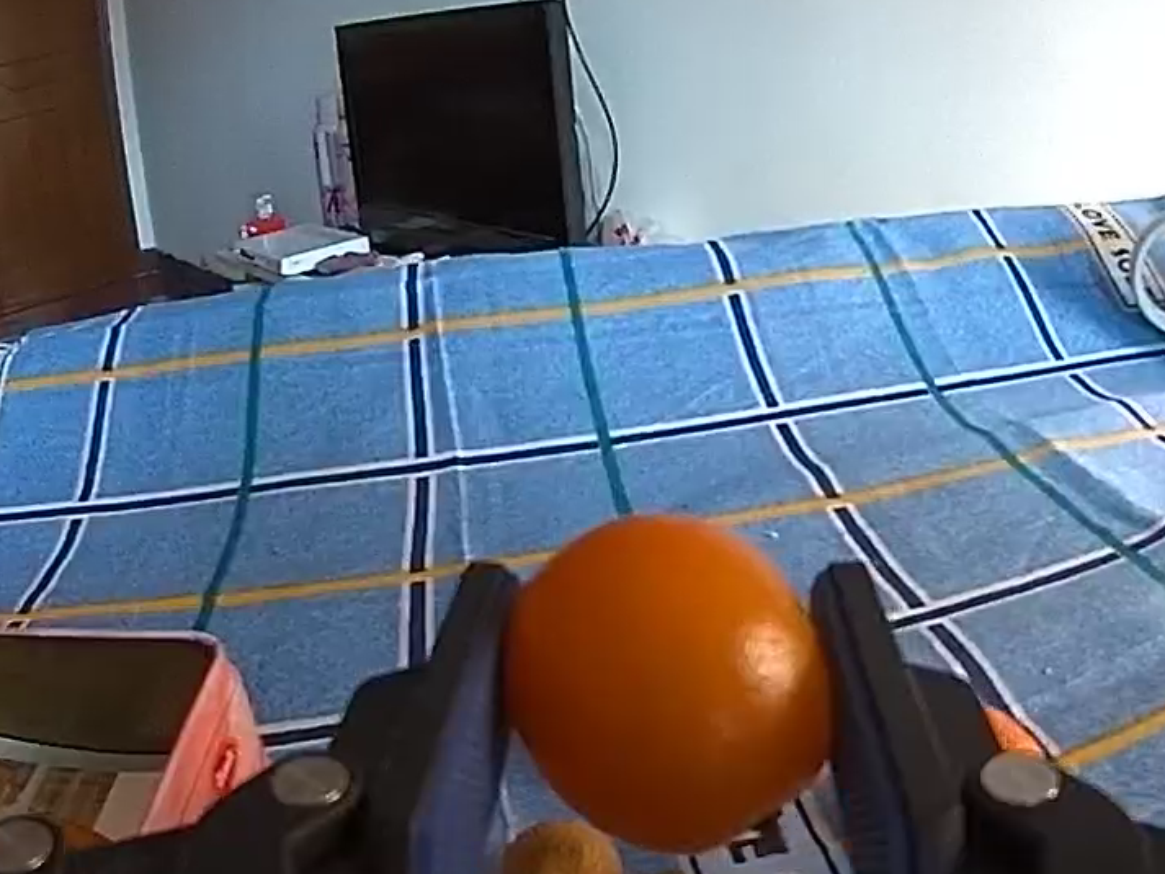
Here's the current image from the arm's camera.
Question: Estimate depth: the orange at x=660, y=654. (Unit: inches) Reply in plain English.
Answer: The orange at x=660, y=654 is at a depth of 3.8 inches.

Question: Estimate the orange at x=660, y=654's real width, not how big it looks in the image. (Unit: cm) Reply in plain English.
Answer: To grasp the orange at x=660, y=654, the gripper must open about 3.3 centimetres.

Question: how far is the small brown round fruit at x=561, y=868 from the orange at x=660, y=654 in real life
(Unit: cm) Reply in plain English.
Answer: Measured in 3D, the distance from the orange at x=660, y=654 to the small brown round fruit at x=561, y=868 is 11.9 centimetres.

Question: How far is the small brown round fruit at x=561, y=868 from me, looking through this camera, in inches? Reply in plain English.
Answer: The distance between the lens and the small brown round fruit at x=561, y=868 is 7.3 inches.

